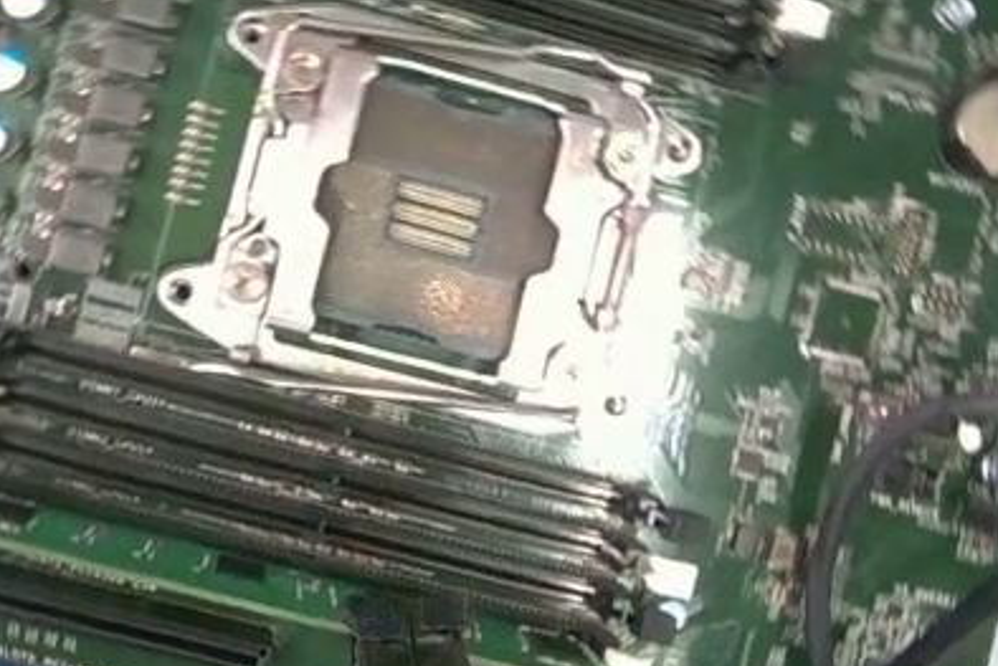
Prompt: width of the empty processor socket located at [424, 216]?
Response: My estimate is 8.4 centimetres.

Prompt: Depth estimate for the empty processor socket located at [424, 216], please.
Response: Roughly 20.7 centimetres from the viewpoint.

